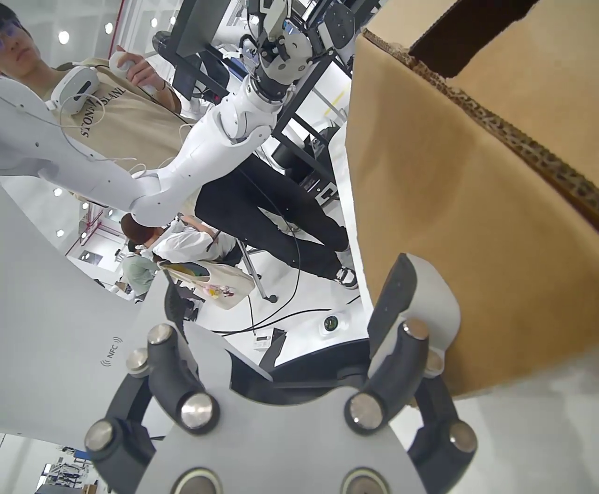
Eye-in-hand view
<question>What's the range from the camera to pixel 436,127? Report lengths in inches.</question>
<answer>That's 3.5 in.</answer>
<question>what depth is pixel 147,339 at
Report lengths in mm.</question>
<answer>77 mm from the camera.</answer>
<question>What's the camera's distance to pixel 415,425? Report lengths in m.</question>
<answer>0.180 m, roughly.</answer>
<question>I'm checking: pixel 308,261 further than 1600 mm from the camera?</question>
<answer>no</answer>
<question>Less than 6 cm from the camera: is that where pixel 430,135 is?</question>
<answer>no</answer>
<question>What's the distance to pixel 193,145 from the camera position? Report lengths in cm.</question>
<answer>It's roughly 45.3 cm from the lens.</answer>
